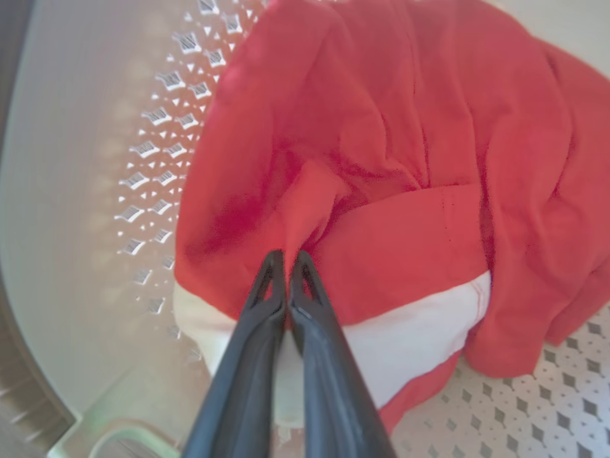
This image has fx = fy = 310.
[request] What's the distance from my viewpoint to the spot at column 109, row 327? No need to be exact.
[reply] roughly 11cm
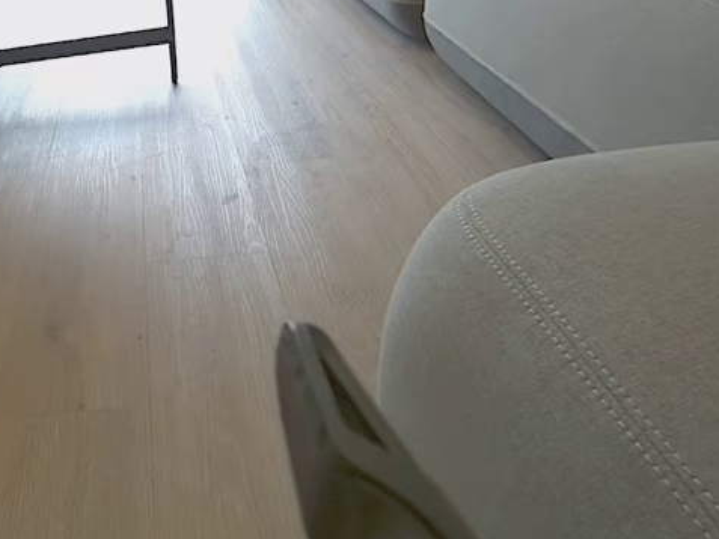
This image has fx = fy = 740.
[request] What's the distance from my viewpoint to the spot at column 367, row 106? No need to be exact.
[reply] roughly 147cm
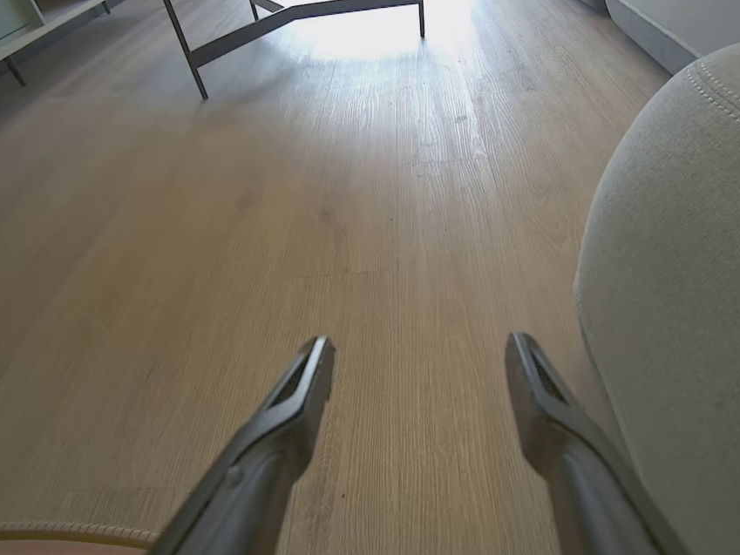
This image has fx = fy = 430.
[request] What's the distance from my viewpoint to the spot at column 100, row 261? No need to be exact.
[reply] roughly 75cm
